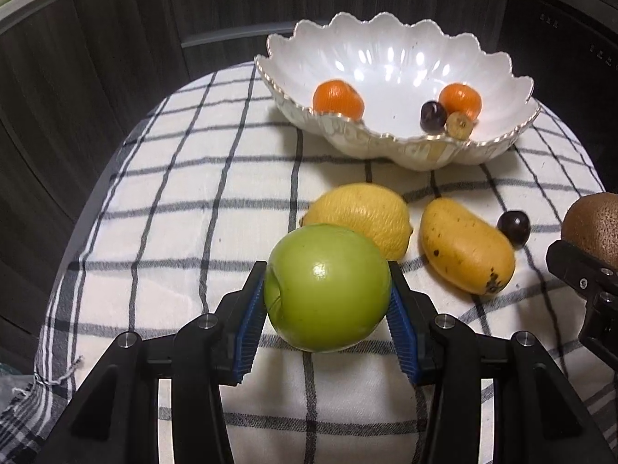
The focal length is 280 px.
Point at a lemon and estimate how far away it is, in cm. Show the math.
Pixel: (361, 216)
Edges: (319, 196), (411, 234)
Size in the image = √((411 - 319)² + (234 - 196)²) = 100 px
Real size ≈ 5.6 cm
Depth = focal length · real size / size in the image = 280 · 5.6 / 100 = 15.7 cm
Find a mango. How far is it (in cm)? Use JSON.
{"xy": [467, 246], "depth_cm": 15.1}
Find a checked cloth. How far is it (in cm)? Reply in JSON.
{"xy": [181, 177], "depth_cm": 23.2}
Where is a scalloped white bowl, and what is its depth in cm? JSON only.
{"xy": [426, 155], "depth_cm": 17.8}
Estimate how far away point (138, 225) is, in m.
0.197
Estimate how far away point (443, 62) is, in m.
0.325
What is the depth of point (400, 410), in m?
0.117
